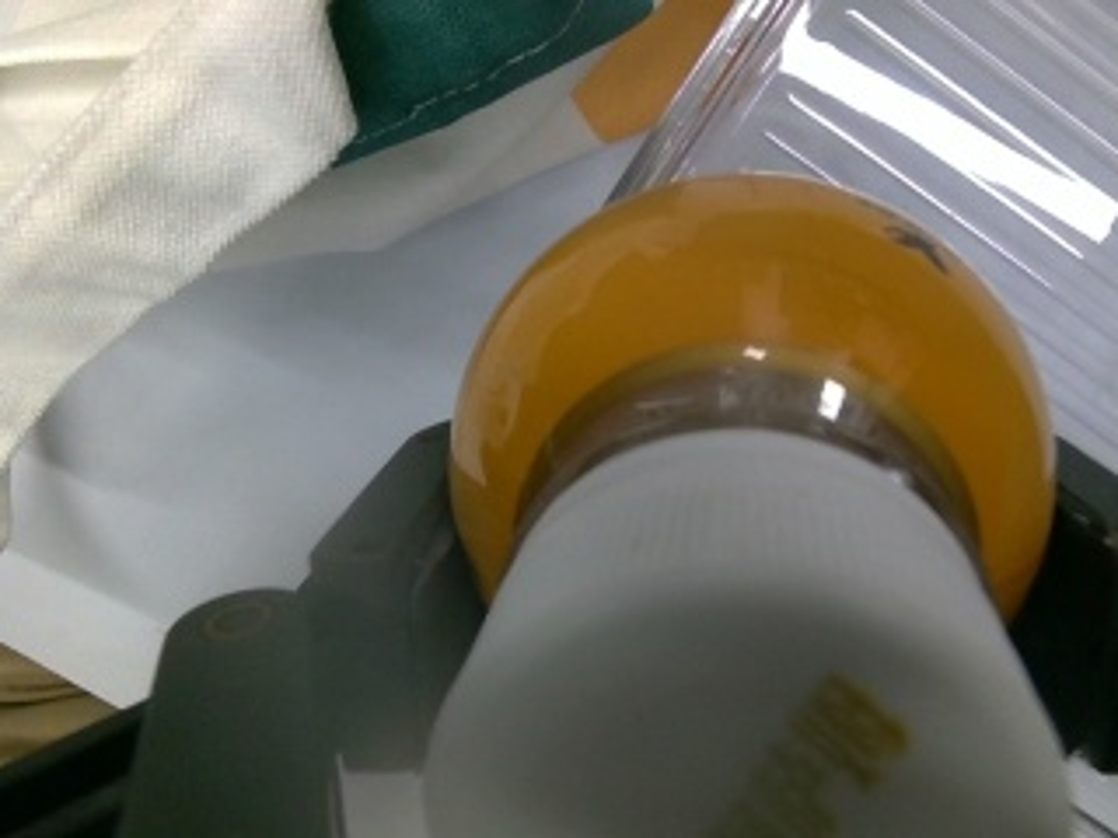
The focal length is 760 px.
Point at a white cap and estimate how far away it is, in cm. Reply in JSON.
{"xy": [742, 675], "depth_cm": 5.1}
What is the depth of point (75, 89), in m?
0.141
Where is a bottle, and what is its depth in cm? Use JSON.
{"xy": [833, 350], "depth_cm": 7.3}
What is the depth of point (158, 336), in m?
0.217
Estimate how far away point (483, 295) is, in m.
0.205
